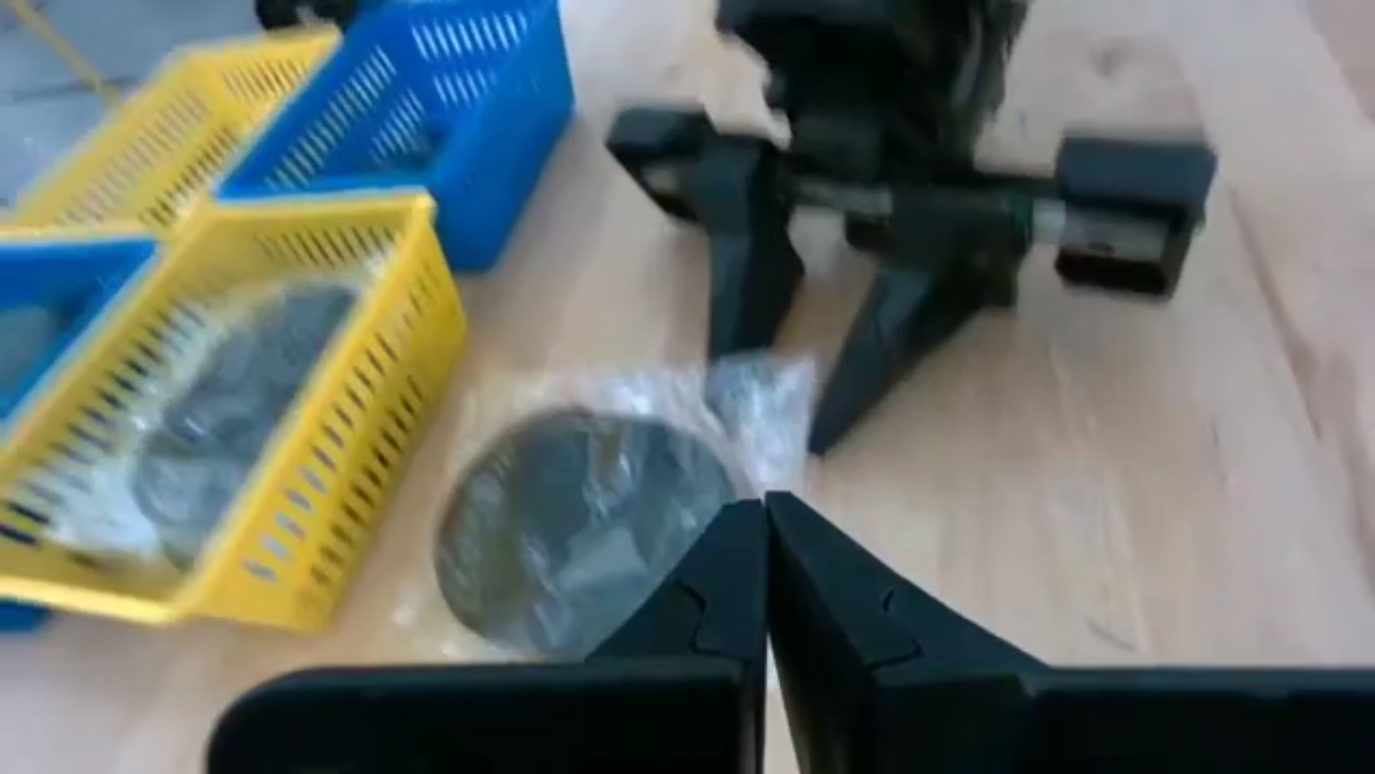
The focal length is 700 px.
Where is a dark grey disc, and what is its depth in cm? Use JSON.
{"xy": [585, 504], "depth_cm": 22.0}
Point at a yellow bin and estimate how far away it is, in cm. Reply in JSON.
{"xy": [280, 557], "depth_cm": 19.7}
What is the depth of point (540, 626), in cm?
20.0
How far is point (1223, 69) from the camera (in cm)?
26.9
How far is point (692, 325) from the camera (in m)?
0.257
